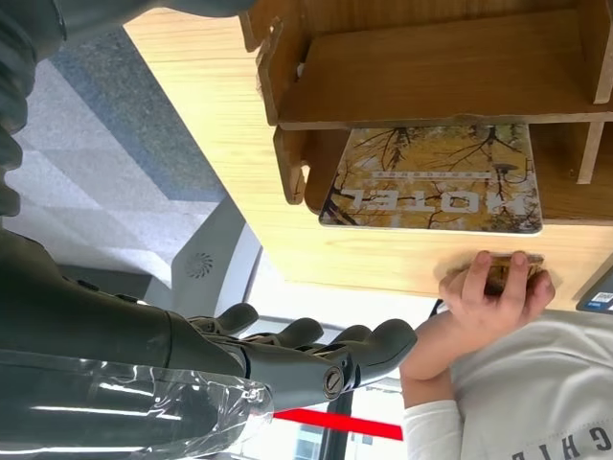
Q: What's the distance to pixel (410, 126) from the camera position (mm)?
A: Close to 140 millimeters.
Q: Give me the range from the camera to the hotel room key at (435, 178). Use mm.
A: Looks like 118 millimeters.
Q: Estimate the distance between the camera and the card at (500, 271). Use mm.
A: It's about 482 millimeters away.
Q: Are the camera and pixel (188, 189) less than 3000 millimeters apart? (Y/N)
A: Y
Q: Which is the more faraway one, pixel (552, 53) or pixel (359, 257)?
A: It's pixel (359, 257).
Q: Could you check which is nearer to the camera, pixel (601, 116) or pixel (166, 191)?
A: That would be pixel (601, 116).
